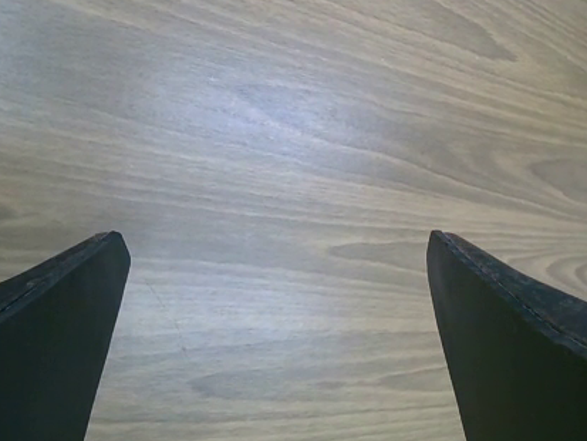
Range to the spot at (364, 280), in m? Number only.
0.302
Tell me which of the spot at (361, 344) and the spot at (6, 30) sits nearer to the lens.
spot at (6, 30)
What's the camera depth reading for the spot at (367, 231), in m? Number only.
0.297
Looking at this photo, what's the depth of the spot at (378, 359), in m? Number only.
0.315
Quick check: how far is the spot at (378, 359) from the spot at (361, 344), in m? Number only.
0.016
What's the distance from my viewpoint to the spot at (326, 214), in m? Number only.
0.282
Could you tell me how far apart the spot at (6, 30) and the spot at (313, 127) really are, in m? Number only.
0.138
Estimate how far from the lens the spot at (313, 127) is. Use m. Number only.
0.271
